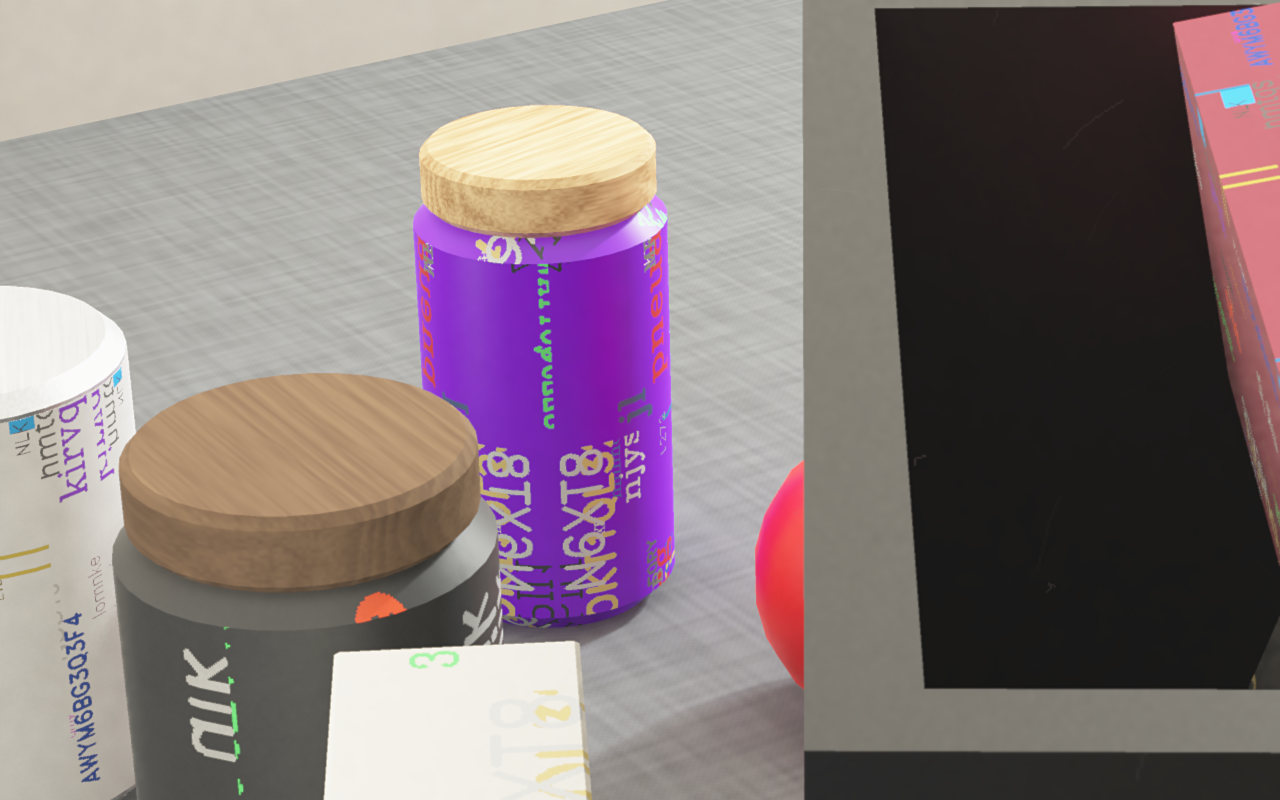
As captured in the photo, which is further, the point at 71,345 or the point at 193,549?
the point at 71,345

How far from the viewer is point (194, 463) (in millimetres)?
558

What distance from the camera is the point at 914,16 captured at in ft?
1.74

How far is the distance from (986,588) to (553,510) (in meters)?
0.21

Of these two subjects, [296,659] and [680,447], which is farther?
[680,447]

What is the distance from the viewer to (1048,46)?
1.746 feet

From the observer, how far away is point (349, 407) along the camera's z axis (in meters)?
0.58

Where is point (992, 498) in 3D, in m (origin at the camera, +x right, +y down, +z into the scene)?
(0.065, 0.018, 0.569)

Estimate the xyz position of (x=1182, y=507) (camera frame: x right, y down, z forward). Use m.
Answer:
(0.100, 0.020, 0.567)

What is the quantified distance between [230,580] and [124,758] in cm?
18.2

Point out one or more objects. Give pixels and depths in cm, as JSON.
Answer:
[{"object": "jar", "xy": [288, 569], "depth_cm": 54.0}]

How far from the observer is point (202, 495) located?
54.6 centimetres

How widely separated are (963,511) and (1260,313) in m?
0.16

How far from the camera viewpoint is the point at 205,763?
1.830 feet

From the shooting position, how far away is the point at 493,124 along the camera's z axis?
0.78 m

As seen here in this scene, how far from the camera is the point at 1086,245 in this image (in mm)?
547

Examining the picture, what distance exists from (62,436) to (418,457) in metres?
0.14

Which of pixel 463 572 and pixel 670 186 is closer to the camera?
pixel 463 572
